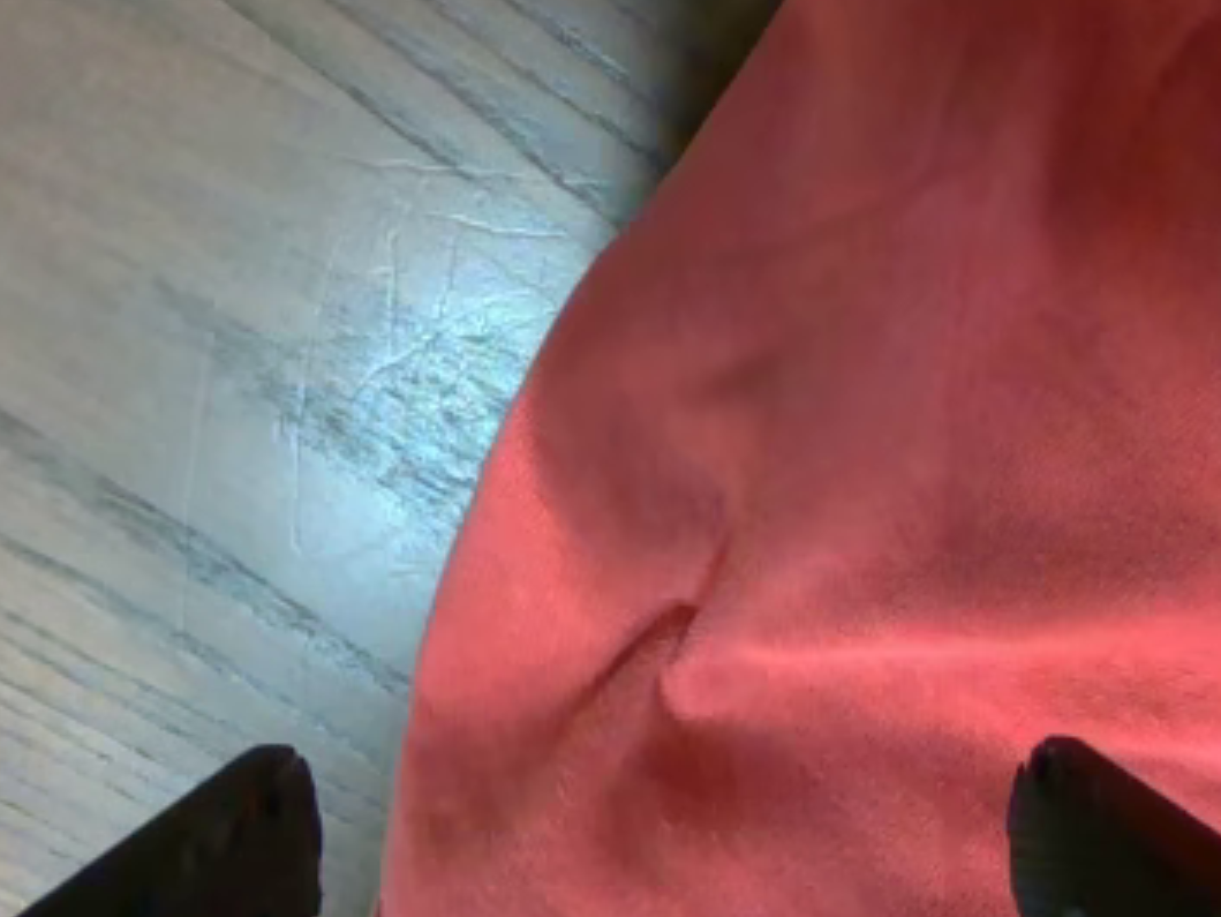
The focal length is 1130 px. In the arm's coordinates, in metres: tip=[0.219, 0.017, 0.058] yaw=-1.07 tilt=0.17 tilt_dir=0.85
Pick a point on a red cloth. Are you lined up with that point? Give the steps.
Red cloth: pixel (1146, 399)
Going straight down, the gripper lands at: (685, 499)
Gap right in the picture ≈ 0.062 m
Gap up in the picture ≈ 0.017 m
Picture right, in the arm's axes = (cos(yaw), sin(yaw)) = (cos(-1.07), sin(-1.07)) = (0.480, -0.877)
Picture up, in the arm's axes = (-sin(yaw), cos(yaw)) = (0.877, 0.480)
Move = gap right × picture right + gap up × picture up = 0.062 × (0.480, -0.877) + 0.017 × (0.877, 0.480) = (0.045, -0.046) m
New position = tip + move = (0.219, 0.017) + (0.045, -0.046) = (0.264, -0.029) m
Distance to move = √(0.045² + (-0.046)²) = 0.064 m
Lined up (within 0.02 m)? 0.064 ≥ 0.02, so no
